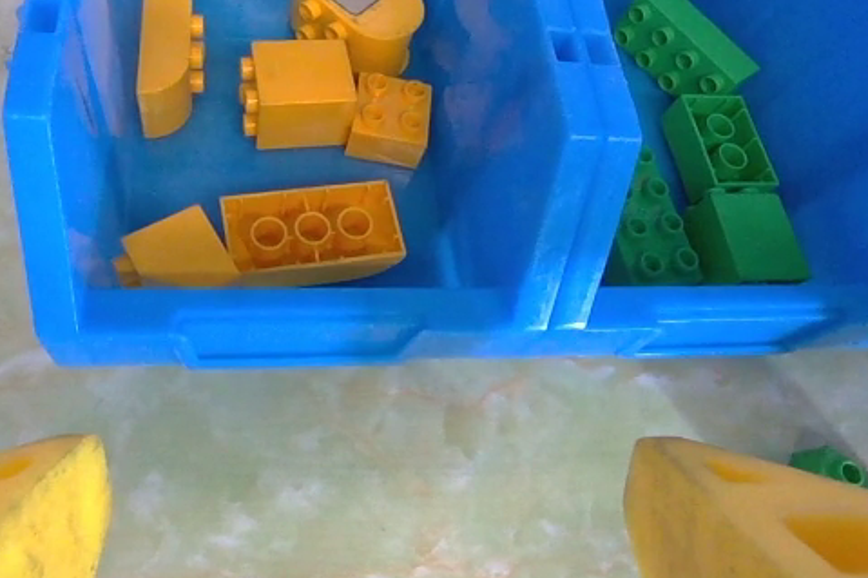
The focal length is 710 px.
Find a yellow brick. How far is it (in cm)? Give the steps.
Pixel: (296, 93)
Endpoints: (240, 94), (356, 94)
Size in the image = 356 - 240 = 116 px
Physical size ~ 4.5 cm
Depth = focal length * physical size / size in the image = 710 * 4.5 / 116 = 27.5 cm
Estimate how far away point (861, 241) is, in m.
0.269
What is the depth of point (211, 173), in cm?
28.9
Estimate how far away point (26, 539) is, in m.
0.073
